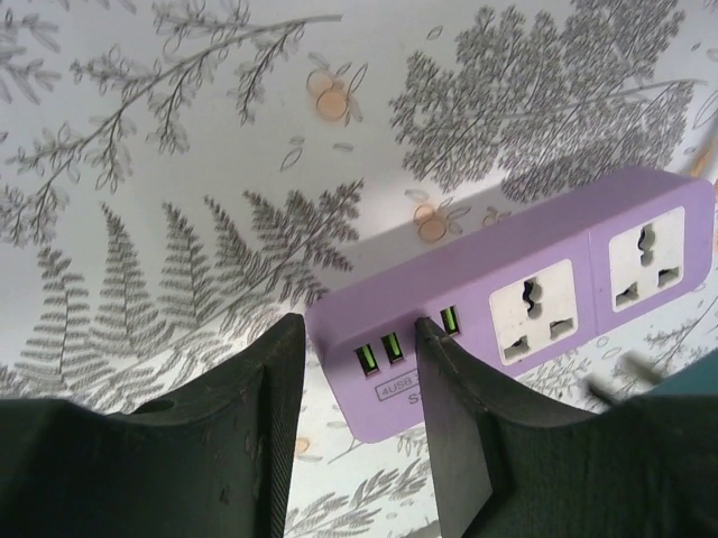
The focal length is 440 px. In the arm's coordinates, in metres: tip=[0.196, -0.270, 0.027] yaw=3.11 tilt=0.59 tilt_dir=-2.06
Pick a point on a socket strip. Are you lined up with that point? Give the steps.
Socket strip: pixel (475, 285)
Spot straight below the gripper: (358, 325)
Gap right in the image ≈ 0.038 m
Gap up in the image ≈ 0.013 m
Image right, in the arm's axes = (cos(yaw), sin(yaw)) = (cos(3.11), sin(3.11)) = (-1.000, 0.032)
Image up, in the arm's axes = (-sin(yaw), cos(yaw)) = (-0.032, -1.000)
Move = gap right × image right + gap up × image up = 0.038 × (-1.000, 0.032) + 0.013 × (-0.032, -1.000) = (-0.038, -0.012) m
Target = tip + move = (0.196, -0.270) + (-0.038, -0.012) = (0.158, -0.282) m
Distance to move = √((-0.038)² + (-0.012)²) = 0.040 m
Lined up (within 0.02 m)? 0.040 ≥ 0.02, so no
